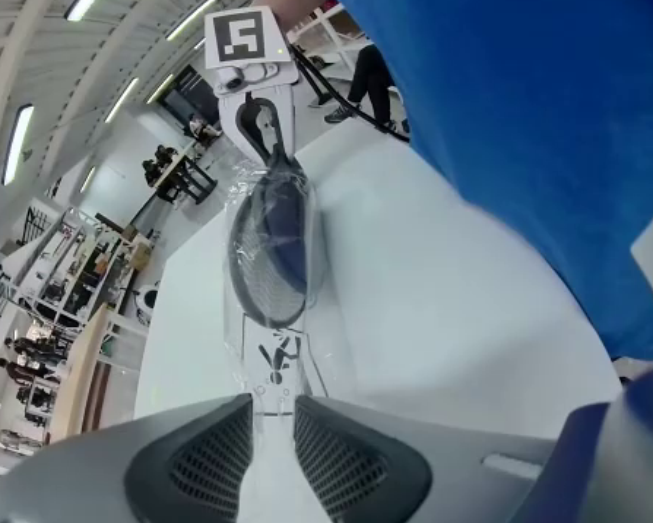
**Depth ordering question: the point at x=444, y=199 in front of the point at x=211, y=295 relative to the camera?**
yes

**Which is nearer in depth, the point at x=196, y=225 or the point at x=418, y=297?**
the point at x=418, y=297

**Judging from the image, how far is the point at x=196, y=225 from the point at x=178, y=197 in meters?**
about 1.963 m

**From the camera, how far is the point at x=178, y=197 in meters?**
about 3.891 m

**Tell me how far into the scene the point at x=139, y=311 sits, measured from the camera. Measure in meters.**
about 1.547 m

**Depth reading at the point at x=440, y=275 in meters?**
about 0.198 m

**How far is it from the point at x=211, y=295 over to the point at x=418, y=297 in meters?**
about 0.320 m

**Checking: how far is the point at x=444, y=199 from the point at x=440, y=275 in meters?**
about 0.096 m

